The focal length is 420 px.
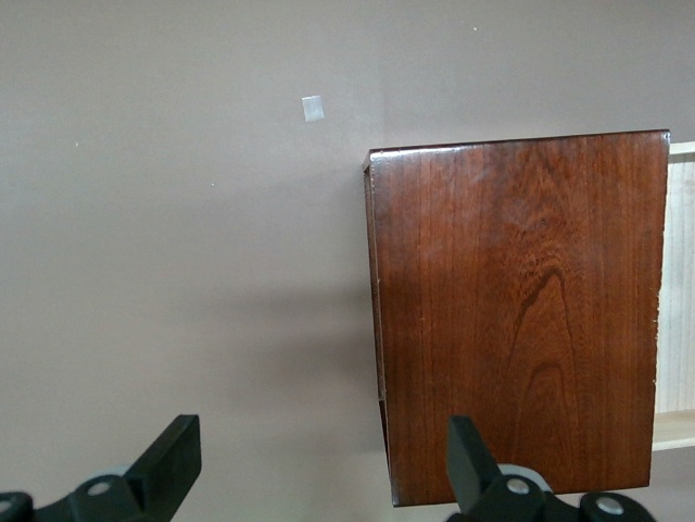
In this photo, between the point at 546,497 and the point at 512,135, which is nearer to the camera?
the point at 546,497

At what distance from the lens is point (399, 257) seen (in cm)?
36.8

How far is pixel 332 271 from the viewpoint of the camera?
583mm

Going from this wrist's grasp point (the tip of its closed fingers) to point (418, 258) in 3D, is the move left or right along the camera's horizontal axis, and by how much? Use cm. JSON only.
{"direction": "right", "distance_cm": 6.9}

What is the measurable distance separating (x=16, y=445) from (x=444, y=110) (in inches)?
30.79

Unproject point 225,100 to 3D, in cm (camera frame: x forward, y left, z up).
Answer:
(54.2, 16.2, 21.3)

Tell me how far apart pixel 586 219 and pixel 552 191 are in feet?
0.131

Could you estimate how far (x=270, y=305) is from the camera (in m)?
0.590

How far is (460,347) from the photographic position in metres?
0.382

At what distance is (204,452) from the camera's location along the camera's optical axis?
0.629 m

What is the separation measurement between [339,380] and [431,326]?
0.891ft

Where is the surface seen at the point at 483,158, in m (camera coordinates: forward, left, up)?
(0.355, -0.112, 0.091)

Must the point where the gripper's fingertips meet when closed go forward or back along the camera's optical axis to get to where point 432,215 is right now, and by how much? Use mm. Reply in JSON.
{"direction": "forward", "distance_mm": 198}

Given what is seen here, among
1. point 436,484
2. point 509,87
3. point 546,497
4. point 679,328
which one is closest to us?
point 546,497

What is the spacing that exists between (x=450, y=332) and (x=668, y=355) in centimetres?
29.9

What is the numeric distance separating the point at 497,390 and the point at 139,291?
480mm

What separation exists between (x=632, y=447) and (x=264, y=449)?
472 millimetres

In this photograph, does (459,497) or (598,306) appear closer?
(459,497)

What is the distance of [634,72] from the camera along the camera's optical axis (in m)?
0.541

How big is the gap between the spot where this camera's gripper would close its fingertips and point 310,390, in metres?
0.467

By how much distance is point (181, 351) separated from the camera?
60.1cm

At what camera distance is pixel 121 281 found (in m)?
0.582

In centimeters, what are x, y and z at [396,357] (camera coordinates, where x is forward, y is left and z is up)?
(38.4, -4.2, -8.3)

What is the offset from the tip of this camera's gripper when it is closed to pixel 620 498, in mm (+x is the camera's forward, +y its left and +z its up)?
(-69, -72, 9)

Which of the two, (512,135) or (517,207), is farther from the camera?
(512,135)

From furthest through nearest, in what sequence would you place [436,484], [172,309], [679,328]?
[172,309], [679,328], [436,484]

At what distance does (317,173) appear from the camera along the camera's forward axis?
560mm
